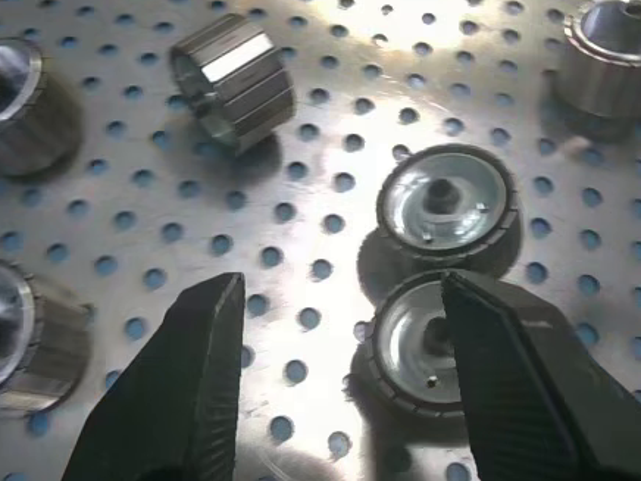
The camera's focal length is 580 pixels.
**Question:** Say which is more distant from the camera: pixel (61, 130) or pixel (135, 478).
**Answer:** pixel (61, 130)

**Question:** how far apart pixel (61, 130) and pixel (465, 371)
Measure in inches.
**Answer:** about 5.4 inches

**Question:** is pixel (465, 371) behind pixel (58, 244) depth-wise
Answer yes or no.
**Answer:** no

